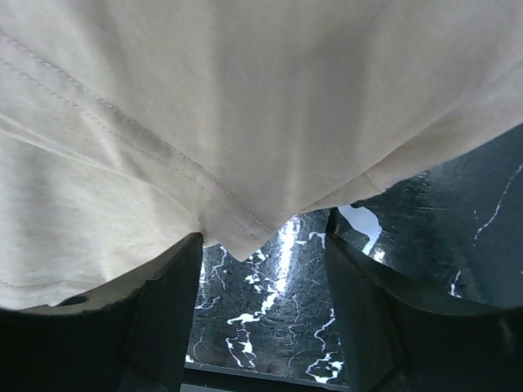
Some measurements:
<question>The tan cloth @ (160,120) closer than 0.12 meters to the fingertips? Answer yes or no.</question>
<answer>Yes.</answer>
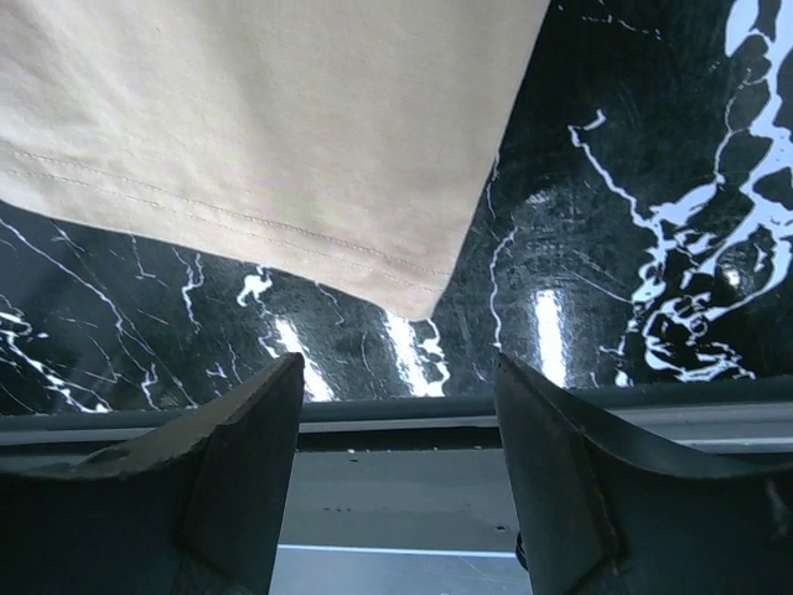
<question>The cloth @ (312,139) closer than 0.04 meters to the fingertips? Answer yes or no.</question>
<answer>No.</answer>
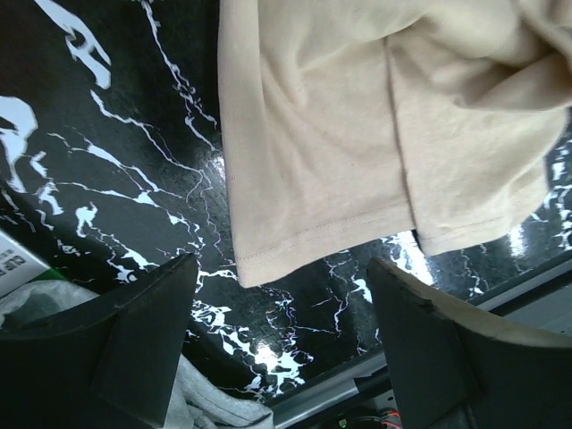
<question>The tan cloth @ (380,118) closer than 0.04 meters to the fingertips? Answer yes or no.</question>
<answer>No.</answer>
